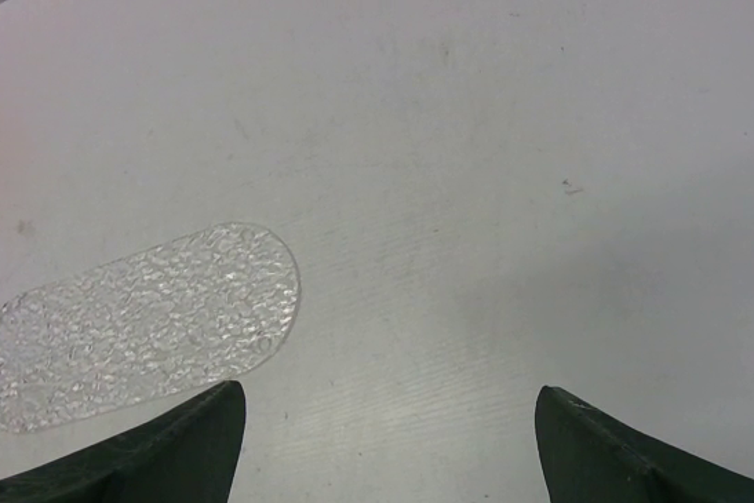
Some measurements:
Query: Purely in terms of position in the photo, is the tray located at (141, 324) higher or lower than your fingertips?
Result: In the photo, the tray located at (141, 324) appears higher than the fingertips.
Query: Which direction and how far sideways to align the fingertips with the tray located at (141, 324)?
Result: It's 0.192 metres left.
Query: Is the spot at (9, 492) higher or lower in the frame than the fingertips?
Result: The spot at (9, 492) is lower in the frame.
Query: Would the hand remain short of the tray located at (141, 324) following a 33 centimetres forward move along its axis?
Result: no
